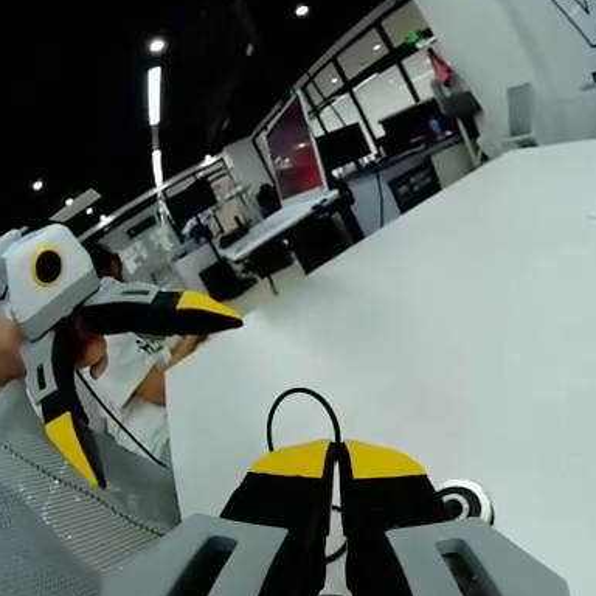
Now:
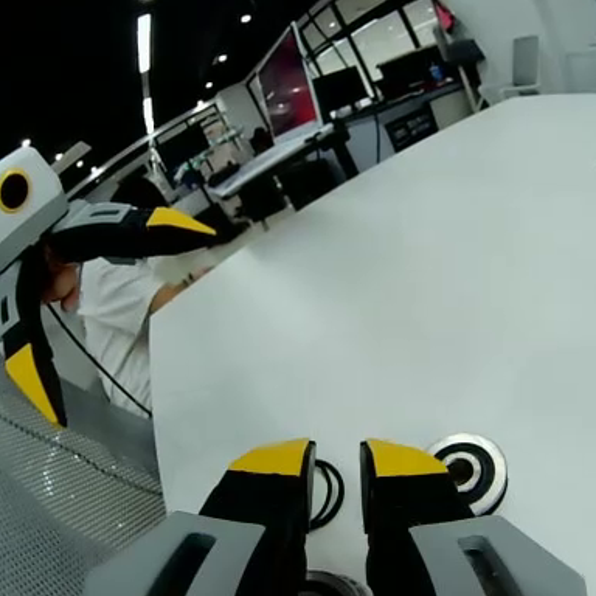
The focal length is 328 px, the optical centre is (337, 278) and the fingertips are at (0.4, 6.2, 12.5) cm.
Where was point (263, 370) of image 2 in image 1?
[279, 429]
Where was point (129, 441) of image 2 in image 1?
[151, 491]
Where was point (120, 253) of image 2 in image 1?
[150, 330]
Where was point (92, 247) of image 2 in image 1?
[122, 322]
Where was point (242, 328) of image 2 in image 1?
[258, 390]
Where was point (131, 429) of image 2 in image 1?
[152, 480]
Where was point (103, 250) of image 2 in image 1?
[133, 326]
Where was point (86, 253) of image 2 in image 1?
[116, 327]
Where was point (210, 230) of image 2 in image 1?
[236, 314]
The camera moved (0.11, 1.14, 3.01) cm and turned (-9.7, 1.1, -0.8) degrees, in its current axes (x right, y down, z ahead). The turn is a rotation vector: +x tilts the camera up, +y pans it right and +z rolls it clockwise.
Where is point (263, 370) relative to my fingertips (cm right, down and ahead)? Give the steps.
Same point in image 1: (279, 429)
Lens distortion: too large to triangulate
Depth ≈ 26.0 cm
Right of the camera ≈ -6.2 cm
Down from the camera ≈ 7.6 cm
Offset = (right, down, depth) − fingertips = (-6.2, 7.6, 26.0) − (0.4, 6.2, 12.5) = (-6.6, 1.4, 13.5) cm
Between the fingers? no
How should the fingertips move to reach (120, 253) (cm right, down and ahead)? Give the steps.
Same point in image 1: (150, 330)
Lens distortion: too large to triangulate
Depth ≈ 18.6 cm
Right of the camera ≈ -14.6 cm
Down from the camera ≈ -1.7 cm
Offset = (right, down, depth) − fingertips = (-14.6, -1.7, 18.6) − (0.4, 6.2, 12.5) = (-15.0, -7.9, 6.1) cm
Between the fingers? no
